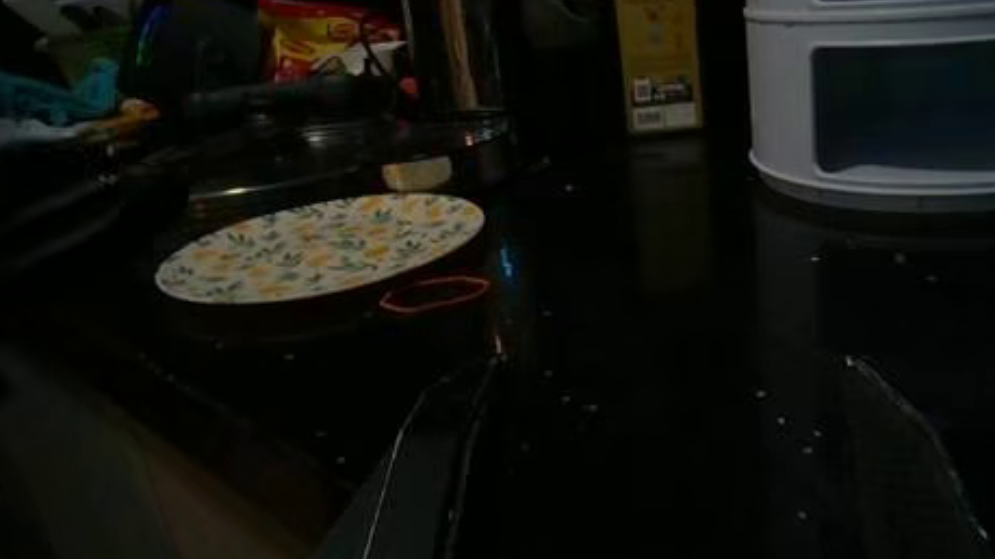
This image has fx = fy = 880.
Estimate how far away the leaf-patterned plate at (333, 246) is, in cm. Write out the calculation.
Real size ≈ 18.5 cm
Edges: (155, 279), (481, 219)
Size in pixels = sqrt((481 - 155)^2 + (279 - 219)^2) = 331 px
Depth = focal length * real size / size in pixels = 880 * 18.5 / 331 = 49.2 cm
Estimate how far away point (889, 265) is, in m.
0.43
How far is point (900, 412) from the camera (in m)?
0.09
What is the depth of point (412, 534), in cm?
7.7
